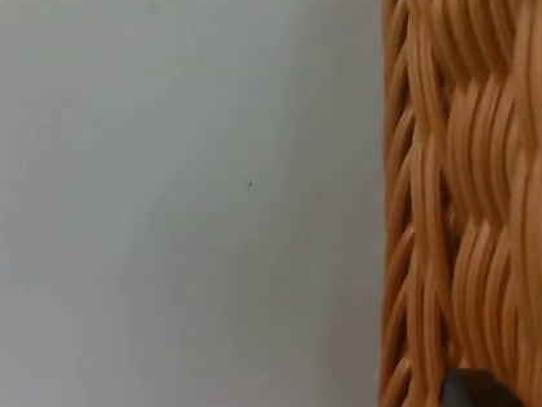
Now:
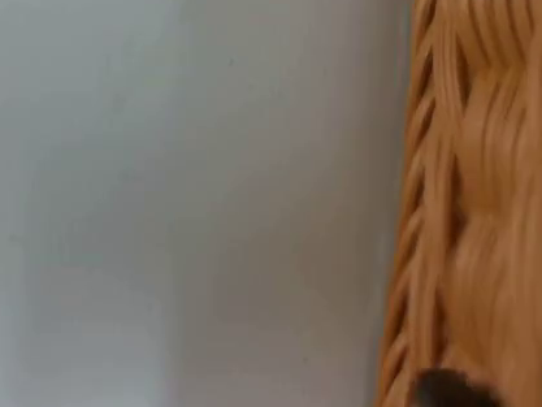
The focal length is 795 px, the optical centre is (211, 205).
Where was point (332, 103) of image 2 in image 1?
[324, 22]
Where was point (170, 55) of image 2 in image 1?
out of view
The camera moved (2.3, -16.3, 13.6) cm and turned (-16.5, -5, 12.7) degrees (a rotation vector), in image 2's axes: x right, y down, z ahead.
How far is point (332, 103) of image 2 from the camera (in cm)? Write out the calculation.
Same point in image 1: (324, 22)
Lens distortion: small
With the camera's turn undone = (324, 22) rotated by (16.5, 5, -12.7) degrees = (337, -281)
Disparity in y = -281 - 103 = -384 px
Pixels from centre = -281 - 205 = -486 px
Depth = (focal length * move down - pixels from centre * move ahead) / disparity = (795 * (-16.3) - (-486) * 13.6) / (-384) = (-12958.5 - (-6609.6)) / (-384) = -6348.9 / (-384) = 16.5 cm
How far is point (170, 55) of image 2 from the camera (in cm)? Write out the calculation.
Same point in image 1: out of view, so can't triangulate
Depth ~ 15.2 cm
